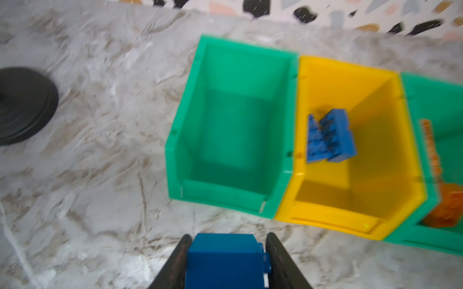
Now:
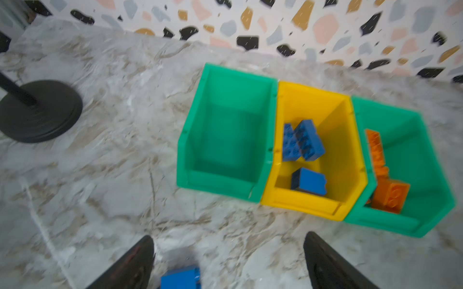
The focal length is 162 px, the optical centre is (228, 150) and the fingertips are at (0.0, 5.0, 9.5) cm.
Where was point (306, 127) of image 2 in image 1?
[335, 118]
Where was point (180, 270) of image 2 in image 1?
out of view
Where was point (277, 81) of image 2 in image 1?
[298, 56]
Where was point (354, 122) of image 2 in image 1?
[405, 110]
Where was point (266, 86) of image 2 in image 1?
[282, 63]
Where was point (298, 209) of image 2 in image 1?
[323, 226]
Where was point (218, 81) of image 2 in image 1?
[219, 59]
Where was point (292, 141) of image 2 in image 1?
[316, 138]
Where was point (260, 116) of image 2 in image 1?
[274, 103]
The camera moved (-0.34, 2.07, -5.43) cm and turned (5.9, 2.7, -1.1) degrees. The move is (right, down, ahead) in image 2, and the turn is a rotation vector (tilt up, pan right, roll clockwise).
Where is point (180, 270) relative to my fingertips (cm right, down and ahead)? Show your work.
In image 1: out of view, so can't triangulate
Depth by eye: about 20.2 cm
Right of the camera: about -6.1 cm
Down from the camera: about 14.0 cm
Offset = (right, down, depth) - fingertips = (-6.1, 14.0, 20.2) - (0.0, 5.0, 9.5) = (-6.1, 9.0, 10.7) cm
Would the fingertips close on that exact spot? no
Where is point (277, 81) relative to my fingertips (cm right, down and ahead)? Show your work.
In image 1: (298, 56)
Lens distortion: small
With the camera's turn undone = (298, 56) rotated by (-5.9, -2.7, 1.1) degrees = (287, 80)
Shift in x = 287 - 277 = 10 px
Pixels from centre = 287 - 228 = 59 px
Depth = (focal length * move right - pixels from centre * move ahead) / shift = (162 * (-0.34) - 59 * (-5.43)) / 10 = (-55.08 - (-320.37)) / 10 = 265.29 / 10 = 26.5 cm
Right of the camera: about 8.0 cm
Down from the camera: about -10.5 cm
Offset = (right, down, depth) - fingertips = (8.0, -10.5, 26.5) - (0.0, 5.0, 9.5) = (8.0, -15.5, 17.0) cm
Would the fingertips close on that exact spot? no
